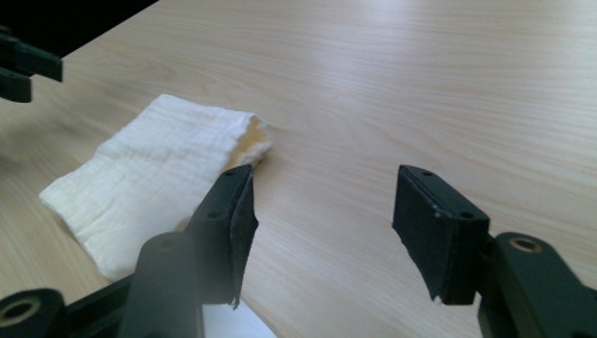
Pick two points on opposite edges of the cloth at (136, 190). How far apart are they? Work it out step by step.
Real size ≈ 13.8 cm
Opposite edges: (77, 239), (233, 112)
Size in pixels = sqrt((233 - 77)^2 + (239 - 112)^2) = 201 px
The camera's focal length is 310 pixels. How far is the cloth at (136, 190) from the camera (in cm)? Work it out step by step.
Depth = focal length * real size / size in pixels = 310 * 13.8 / 201 = 21.3 cm
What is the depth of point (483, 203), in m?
0.174
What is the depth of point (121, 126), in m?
0.319
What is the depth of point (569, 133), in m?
0.192
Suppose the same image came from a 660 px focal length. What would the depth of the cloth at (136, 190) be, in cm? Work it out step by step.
Depth = focal length * real size / size in pixels = 660 * 13.8 / 201 = 45.3 cm
